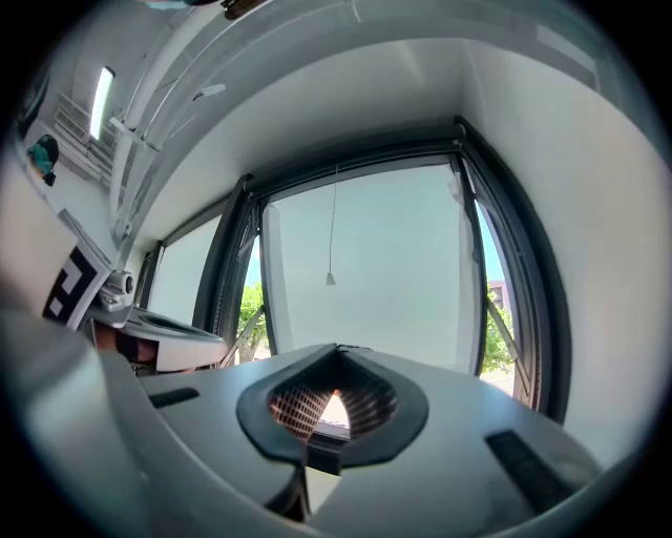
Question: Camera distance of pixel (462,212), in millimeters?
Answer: roughly 411 millimeters

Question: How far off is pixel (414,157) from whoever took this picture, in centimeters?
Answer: roughly 42.8 centimeters

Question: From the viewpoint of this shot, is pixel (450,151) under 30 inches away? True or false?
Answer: true

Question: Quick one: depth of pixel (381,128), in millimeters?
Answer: roughly 462 millimeters

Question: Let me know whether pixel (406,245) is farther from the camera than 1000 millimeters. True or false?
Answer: false

